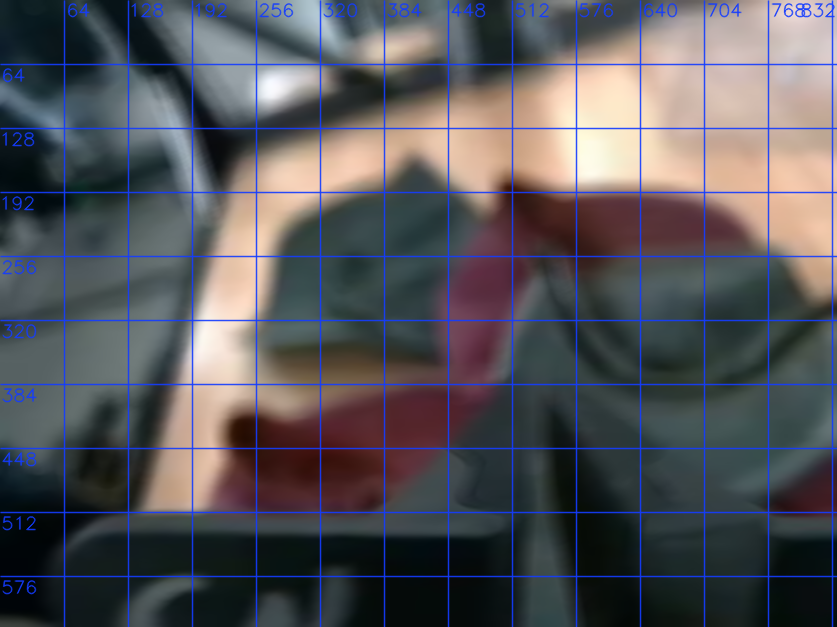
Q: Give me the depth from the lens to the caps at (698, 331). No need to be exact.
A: 0.31 m
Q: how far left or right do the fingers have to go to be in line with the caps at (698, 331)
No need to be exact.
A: 0.10 m to the right
